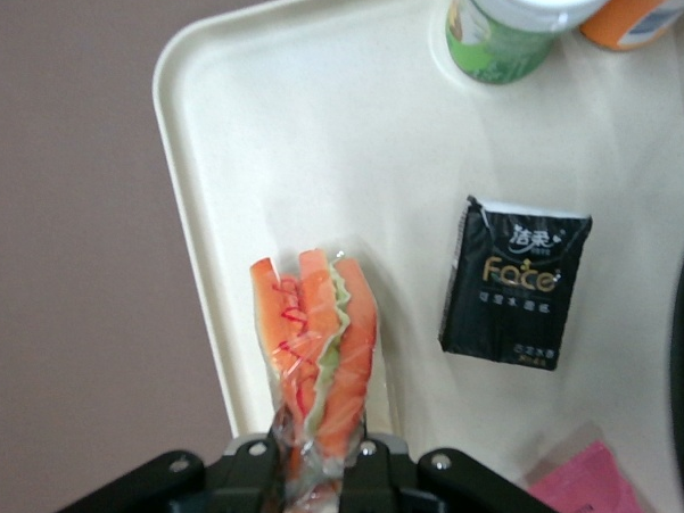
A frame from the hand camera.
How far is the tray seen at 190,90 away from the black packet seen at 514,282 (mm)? 183 mm
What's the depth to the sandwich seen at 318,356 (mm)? 155 mm
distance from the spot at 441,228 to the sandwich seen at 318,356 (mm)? 97 mm
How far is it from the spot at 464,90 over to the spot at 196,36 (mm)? 136 mm
